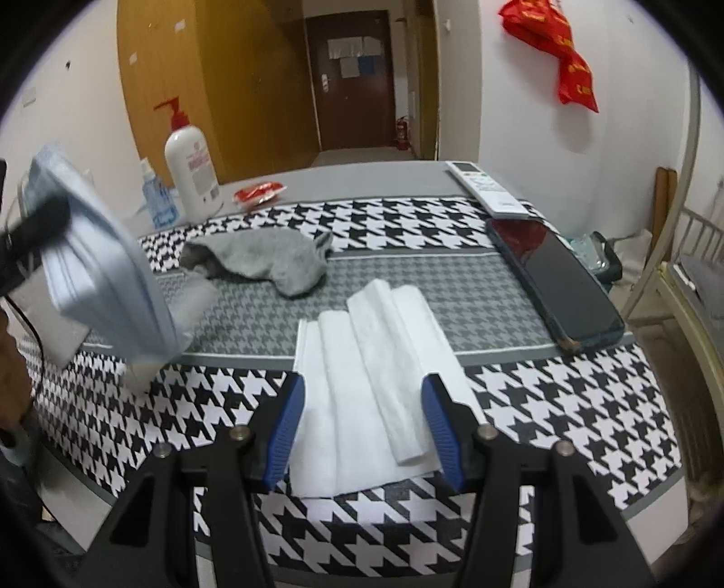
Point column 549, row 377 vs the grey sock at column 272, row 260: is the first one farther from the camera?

No

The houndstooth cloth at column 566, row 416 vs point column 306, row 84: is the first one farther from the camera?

No

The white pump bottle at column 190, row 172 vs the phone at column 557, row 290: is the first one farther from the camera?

Yes

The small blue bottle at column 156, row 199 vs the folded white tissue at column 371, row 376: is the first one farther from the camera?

Yes

